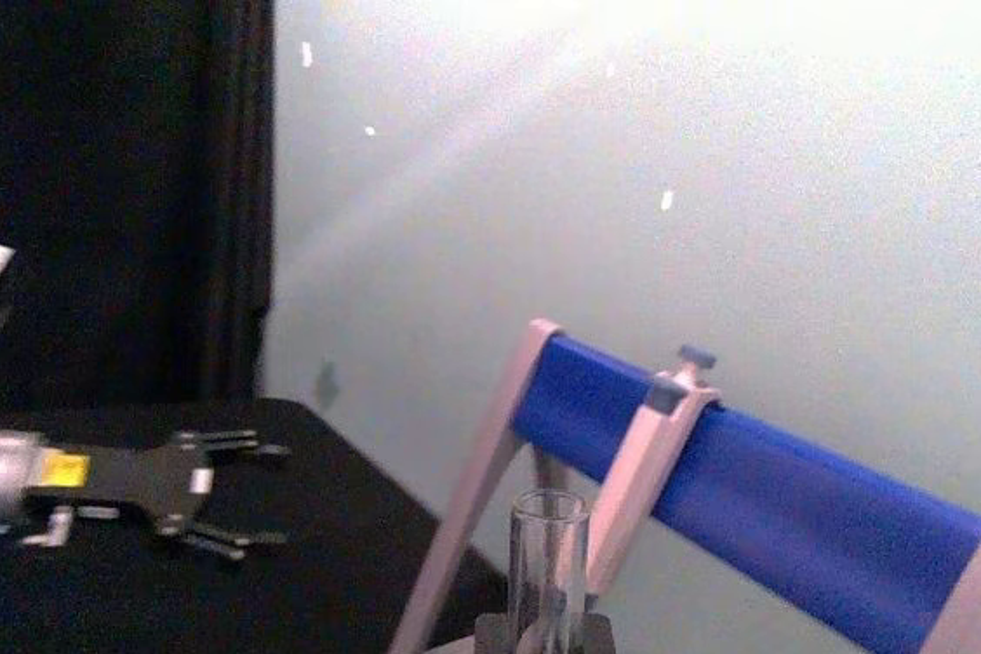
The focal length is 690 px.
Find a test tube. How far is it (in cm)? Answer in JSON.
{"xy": [536, 595], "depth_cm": 14.0}
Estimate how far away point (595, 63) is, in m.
0.522
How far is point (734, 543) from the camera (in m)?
0.328
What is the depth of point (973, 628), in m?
0.252
